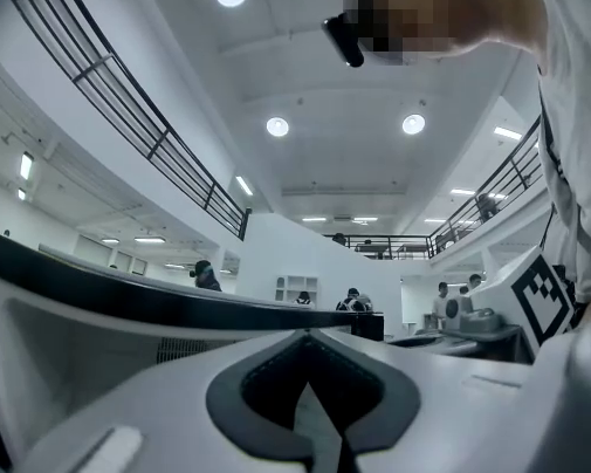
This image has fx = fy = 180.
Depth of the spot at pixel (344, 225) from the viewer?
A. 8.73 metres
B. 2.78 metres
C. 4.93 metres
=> A.
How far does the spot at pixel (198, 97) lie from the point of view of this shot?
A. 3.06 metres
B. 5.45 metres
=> A.
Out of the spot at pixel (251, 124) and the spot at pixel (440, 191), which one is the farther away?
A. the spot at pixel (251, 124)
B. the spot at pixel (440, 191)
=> B.
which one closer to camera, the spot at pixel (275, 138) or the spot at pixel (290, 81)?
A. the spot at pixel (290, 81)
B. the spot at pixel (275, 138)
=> A.
